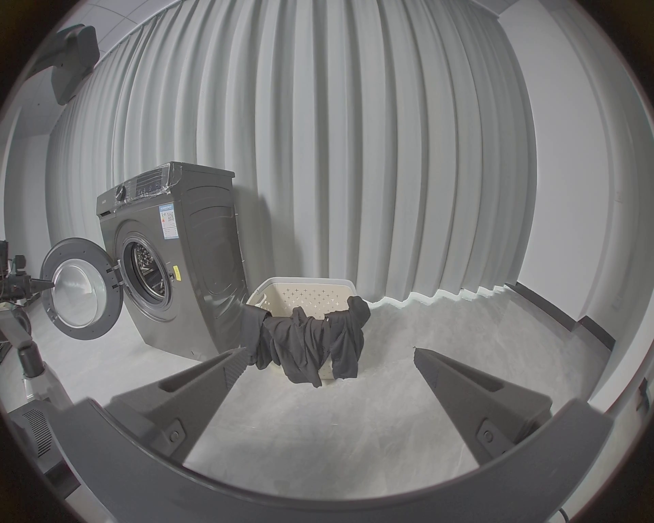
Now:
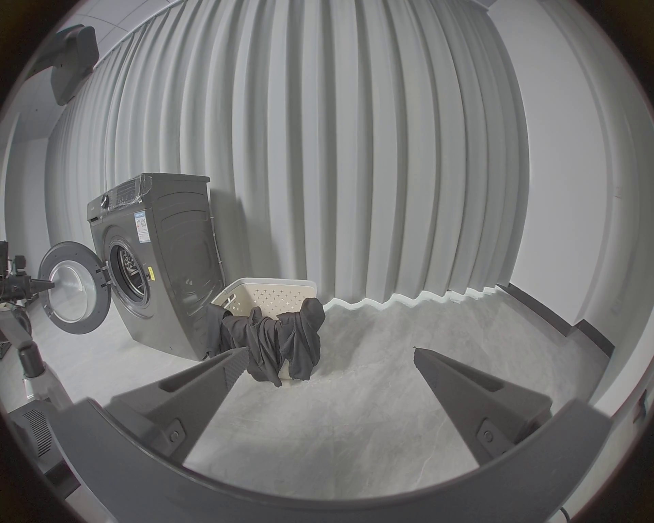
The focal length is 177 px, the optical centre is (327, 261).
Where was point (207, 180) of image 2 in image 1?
[233, 175]
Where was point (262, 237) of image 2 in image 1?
[286, 236]
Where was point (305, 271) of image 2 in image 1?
[328, 270]
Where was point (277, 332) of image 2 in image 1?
[324, 332]
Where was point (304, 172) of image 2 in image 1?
[330, 171]
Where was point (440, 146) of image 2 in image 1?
[458, 151]
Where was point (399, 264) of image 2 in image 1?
[417, 264]
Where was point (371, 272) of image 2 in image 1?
[392, 272]
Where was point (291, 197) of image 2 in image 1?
[318, 196]
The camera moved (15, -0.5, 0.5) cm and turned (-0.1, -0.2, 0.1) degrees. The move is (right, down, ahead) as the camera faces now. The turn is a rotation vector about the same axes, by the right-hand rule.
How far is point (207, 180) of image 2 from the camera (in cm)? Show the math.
Same point in image 1: (233, 175)
Lens distortion: too large to triangulate
Depth by eye ≈ 75.4 cm
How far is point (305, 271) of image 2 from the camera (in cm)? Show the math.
Same point in image 1: (328, 270)
Lens distortion: small
Corrected for the turn = (328, 270) rotated by (0.1, 0.2, -0.1) degrees = (329, 270)
Disparity in x = 329 - 305 = 24 px
Pixels from centre = 329 - 327 = 2 px
Depth = (focal length * move right - pixels from centre * move ahead) / disparity = (177 * 15 - 2 * 0.5) / 24 = (2655 - 1) / 24 = 2654 / 24 = 110.6 cm
